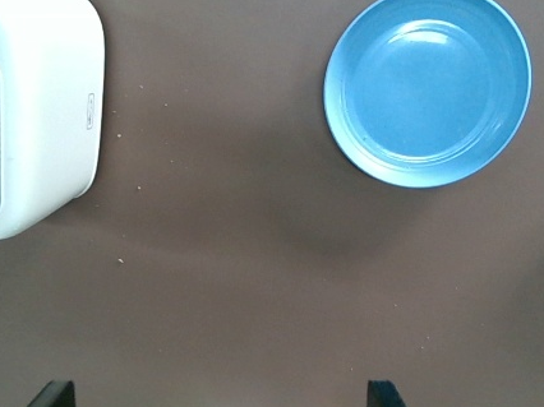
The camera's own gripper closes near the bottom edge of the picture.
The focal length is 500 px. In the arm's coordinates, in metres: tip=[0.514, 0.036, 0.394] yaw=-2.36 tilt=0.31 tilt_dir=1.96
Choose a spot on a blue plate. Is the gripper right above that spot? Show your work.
Blue plate: pixel (427, 83)
Going straight down, the gripper lands at: (288, 127)
Offset right in the image: about 0.141 m
Offset up in the image: about 0.049 m
Image right, in the arm's axes = (cos(yaw), sin(yaw)) = (cos(-2.36), sin(-2.36)) = (-0.710, -0.704)
Image up, in the arm's axes = (-sin(yaw), cos(yaw)) = (0.704, -0.710)
Move = offset right * image right + offset up * image up = 0.141 * (-0.710, -0.704) + 0.049 * (0.704, -0.710) = (-0.066, -0.134) m
Target = tip + move = (0.514, 0.036) + (-0.066, -0.134) = (0.448, -0.098) m
Length of the move = sqrt((-0.066)^2 + (-0.134)^2) = 0.149 m
Lined up (within 0.02 m)? 0.149 >= 0.02, so no
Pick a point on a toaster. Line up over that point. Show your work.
Toaster: pixel (13, 42)
Going straight down, the gripper lands at: (288, 127)
Offset right in the image: about -0.204 m
Offset up in the image: about 0.100 m
Image right, in the arm's axes = (cos(yaw), sin(yaw)) = (cos(-2.36), sin(-2.36)) = (-0.710, -0.704)
Image up, in the arm's axes = (-sin(yaw), cos(yaw)) = (0.704, -0.710)
Move = offset right * image right + offset up * image up = -0.204 * (-0.710, -0.704) + 0.100 * (0.704, -0.710) = (0.215, 0.073) m
Target = tip + move = (0.514, 0.036) + (0.215, 0.073) = (0.729, 0.109) m
Length of the move = sqrt(0.215^2 + 0.073^2) = 0.227 m
Lined up before the move (within 0.02 m)? 0.227 >= 0.02, so no
